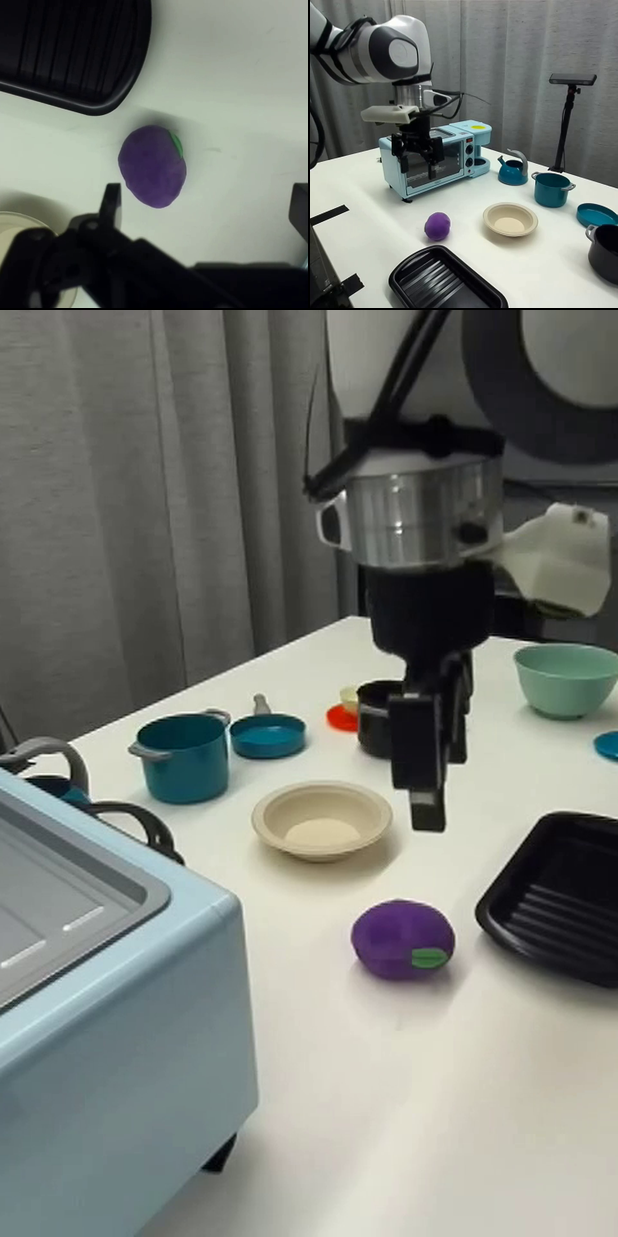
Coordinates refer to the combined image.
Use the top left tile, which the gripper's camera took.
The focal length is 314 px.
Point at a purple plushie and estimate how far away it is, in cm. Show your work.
Location: (152, 166)
Opposite edges: (144, 126), (161, 208)
Apparent span = √((161 - 144)² + (208 - 126)²) = 84 px
True span ≈ 8.6 cm
Depth = focal length × true span / apparent span = 314 × 8.6 / 84 = 32.1 cm
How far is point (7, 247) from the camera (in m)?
0.400
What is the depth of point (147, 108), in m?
0.348
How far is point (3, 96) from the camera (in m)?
0.353
